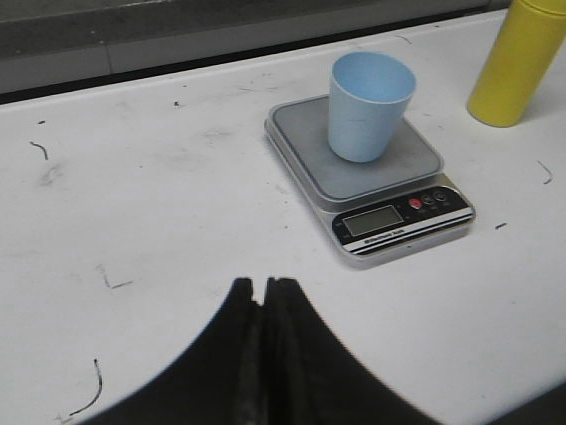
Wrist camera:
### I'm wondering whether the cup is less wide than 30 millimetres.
no

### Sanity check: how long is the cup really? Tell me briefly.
Roughly 100 millimetres at its longest.

